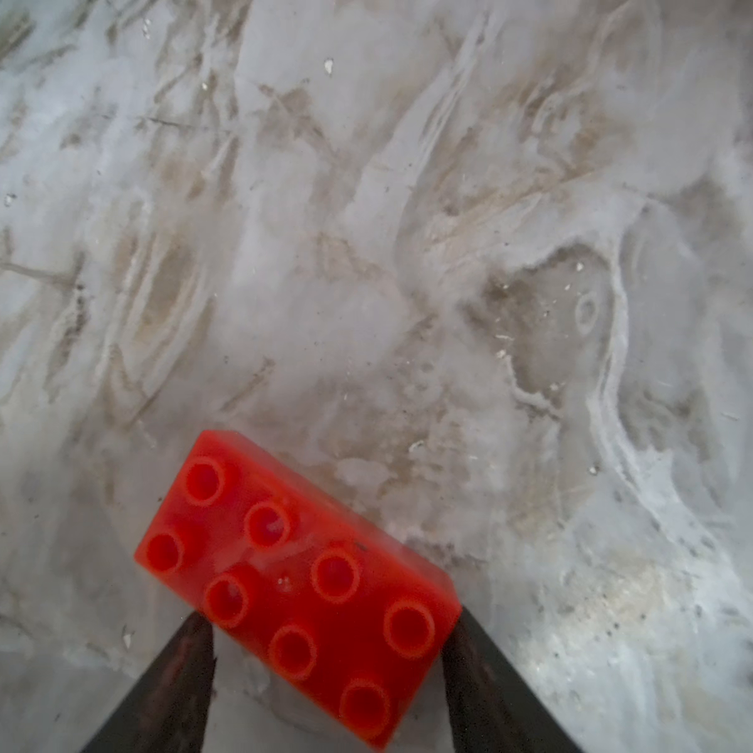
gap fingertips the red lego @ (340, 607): 18 mm
